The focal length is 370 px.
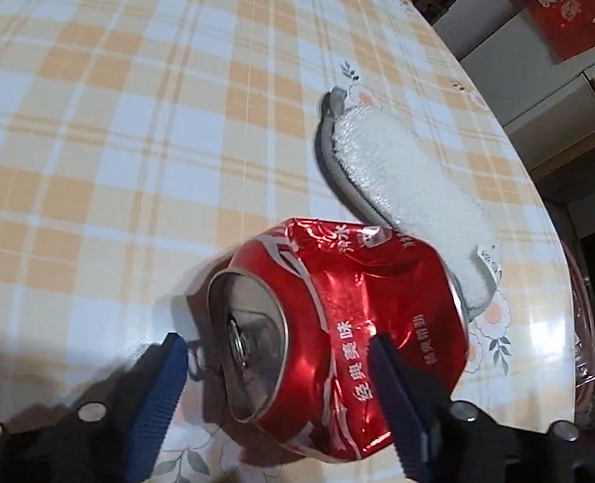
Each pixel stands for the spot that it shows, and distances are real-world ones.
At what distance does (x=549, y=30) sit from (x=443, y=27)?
544 millimetres

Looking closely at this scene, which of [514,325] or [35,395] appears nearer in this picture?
[35,395]

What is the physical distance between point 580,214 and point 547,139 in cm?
175.5

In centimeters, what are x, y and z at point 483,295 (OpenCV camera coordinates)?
(12.0, 3.4, 21.6)

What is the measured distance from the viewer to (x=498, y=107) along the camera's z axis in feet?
4.462

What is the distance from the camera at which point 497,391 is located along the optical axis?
21.1 centimetres

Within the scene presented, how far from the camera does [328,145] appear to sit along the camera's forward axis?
0.676 ft

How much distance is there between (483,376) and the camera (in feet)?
0.694

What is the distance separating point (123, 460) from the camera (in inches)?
2.36

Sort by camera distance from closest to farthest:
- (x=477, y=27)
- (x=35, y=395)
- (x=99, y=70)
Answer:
(x=35, y=395) < (x=99, y=70) < (x=477, y=27)

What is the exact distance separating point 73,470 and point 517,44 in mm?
1800

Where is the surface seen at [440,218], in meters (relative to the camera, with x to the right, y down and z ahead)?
(0.087, -0.014, 0.215)

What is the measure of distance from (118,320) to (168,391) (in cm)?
4.8

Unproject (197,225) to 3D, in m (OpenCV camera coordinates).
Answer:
(-0.043, -0.007, 0.155)

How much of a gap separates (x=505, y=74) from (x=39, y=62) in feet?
5.562

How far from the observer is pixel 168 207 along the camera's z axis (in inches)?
5.95

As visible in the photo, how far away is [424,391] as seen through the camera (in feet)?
0.277

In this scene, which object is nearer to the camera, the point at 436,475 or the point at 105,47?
the point at 436,475

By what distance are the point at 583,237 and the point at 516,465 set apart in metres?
3.437

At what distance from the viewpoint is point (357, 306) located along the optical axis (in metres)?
0.125

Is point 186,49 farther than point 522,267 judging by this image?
No

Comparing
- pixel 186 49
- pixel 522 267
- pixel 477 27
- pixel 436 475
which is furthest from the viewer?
pixel 477 27

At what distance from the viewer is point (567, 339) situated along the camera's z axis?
0.777 feet
